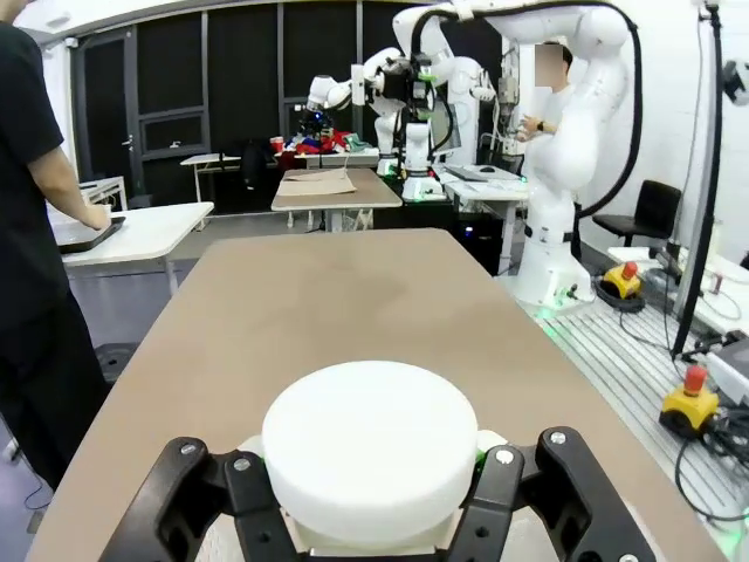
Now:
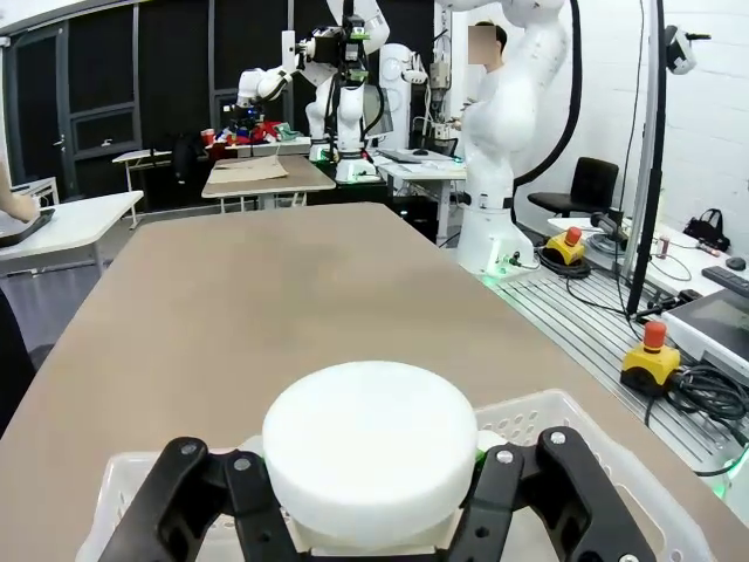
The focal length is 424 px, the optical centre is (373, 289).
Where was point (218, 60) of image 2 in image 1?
[287, 68]
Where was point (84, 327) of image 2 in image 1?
[159, 342]
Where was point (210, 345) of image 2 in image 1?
[277, 371]
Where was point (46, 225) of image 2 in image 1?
[116, 233]
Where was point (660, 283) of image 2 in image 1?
[710, 322]
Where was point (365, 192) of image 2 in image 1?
[431, 212]
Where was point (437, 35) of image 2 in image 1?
[504, 53]
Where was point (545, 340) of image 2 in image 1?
[587, 384]
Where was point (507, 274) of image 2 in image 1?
[563, 306]
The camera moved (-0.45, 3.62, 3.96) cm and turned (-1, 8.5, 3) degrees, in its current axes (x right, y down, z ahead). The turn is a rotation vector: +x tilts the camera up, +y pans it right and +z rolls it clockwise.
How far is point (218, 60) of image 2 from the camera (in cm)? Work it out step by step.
Same point in image 1: (287, 68)
Lens distortion: too large to triangulate
Depth ≈ 396.1 cm
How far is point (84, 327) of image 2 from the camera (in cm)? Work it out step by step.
Same point in image 1: (159, 342)
Lens distortion: too large to triangulate
Depth ≈ 46.5 cm
